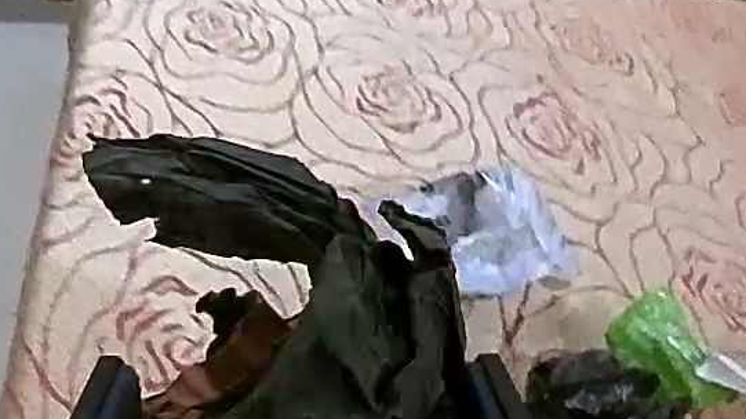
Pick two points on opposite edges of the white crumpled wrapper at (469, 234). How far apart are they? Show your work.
Real size ≈ 5.4 cm
Edges: (450, 175), (490, 300)
Size in the image = √((490 - 450)² + (300 - 175)²) = 131 px
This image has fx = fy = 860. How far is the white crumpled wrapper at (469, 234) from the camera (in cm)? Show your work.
Distance = focal length · real size / size in the image = 860 · 5.4 / 131 = 35.5 cm
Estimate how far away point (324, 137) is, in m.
0.443
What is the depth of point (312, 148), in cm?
43.4
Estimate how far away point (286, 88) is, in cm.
48.0
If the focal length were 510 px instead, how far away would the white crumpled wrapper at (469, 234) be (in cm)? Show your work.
Distance = focal length · real size / size in the image = 510 · 5.4 / 131 = 21.0 cm
